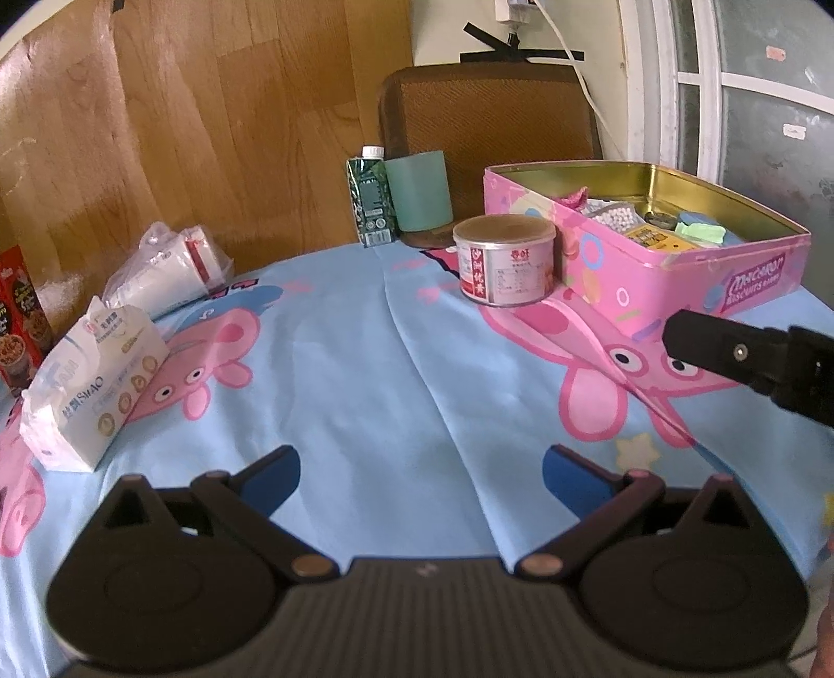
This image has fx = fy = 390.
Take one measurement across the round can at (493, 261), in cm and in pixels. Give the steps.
Physical size ≈ 7.4 cm
Edges: (458, 263), (554, 258)
Size in pixels = √((554 - 458)² + (263 - 258)²) = 96 px
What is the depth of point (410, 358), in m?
0.246
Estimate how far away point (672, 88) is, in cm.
44.4
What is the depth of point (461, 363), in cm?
23.4
